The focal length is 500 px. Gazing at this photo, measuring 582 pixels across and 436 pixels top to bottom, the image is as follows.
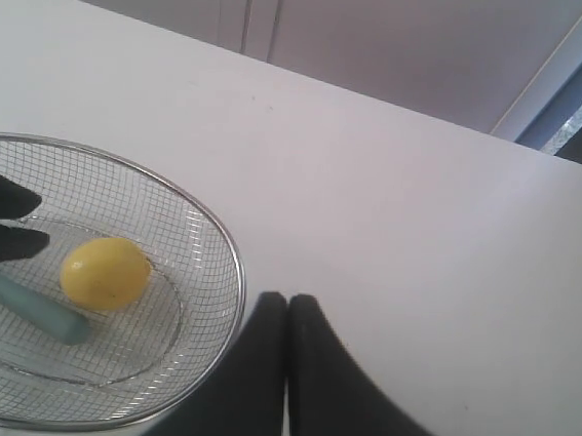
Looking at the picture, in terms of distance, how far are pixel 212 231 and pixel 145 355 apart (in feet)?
0.37

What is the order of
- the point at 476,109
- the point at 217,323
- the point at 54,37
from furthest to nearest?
the point at 476,109 > the point at 54,37 > the point at 217,323

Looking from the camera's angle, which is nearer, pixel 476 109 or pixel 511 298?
pixel 511 298

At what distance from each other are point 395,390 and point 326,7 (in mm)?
703

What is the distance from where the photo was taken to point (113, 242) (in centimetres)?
41.1

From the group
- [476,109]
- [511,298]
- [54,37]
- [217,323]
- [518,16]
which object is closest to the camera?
[217,323]

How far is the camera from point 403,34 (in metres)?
0.92

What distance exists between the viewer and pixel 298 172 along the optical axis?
21.70 inches

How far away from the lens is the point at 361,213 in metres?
0.53

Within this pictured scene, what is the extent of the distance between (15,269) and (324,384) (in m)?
0.43

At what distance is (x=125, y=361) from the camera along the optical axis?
1.343ft

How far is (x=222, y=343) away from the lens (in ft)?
1.28

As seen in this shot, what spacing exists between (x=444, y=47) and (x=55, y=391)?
2.760ft

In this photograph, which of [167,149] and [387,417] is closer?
[387,417]

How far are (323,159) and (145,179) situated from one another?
0.673 ft

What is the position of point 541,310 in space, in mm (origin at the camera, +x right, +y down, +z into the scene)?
(243, 89, 501)

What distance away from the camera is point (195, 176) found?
525 millimetres

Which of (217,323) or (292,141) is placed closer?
(217,323)

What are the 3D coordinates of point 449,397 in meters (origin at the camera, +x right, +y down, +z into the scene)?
(0.134, 0.152, 0.439)

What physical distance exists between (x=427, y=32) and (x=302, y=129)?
18.13 inches

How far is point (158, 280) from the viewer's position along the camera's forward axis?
0.45 m

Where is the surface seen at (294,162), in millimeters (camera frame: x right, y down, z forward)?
(3, -62, 559)

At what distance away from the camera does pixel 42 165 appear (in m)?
0.46
